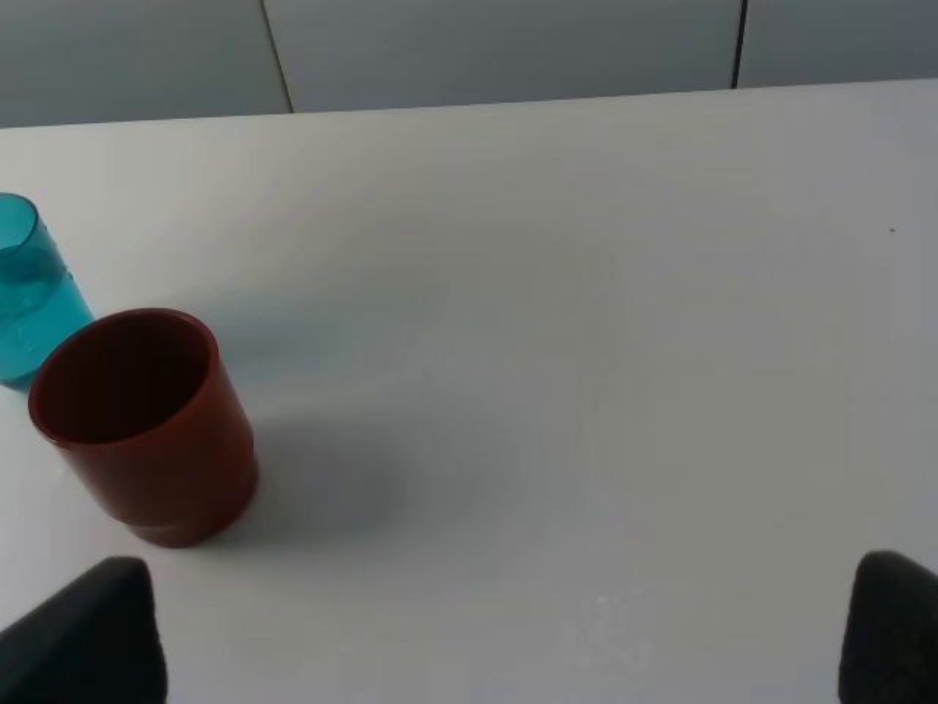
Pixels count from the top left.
Tell me how wide the red cup is. Tell me briefly. Maybe 2.8 inches.
I need the length of the red cup. Answer in a sentence. I'd put the red cup at 4.1 inches.
